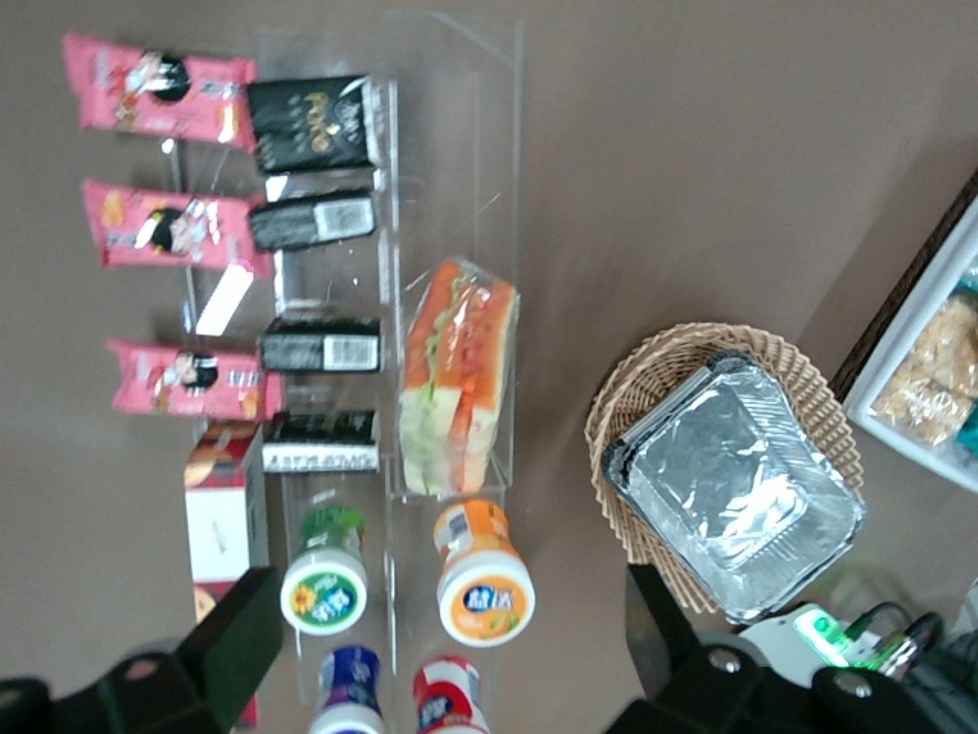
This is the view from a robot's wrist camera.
fingertips to the wicker basket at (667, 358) under 200 mm?
nope
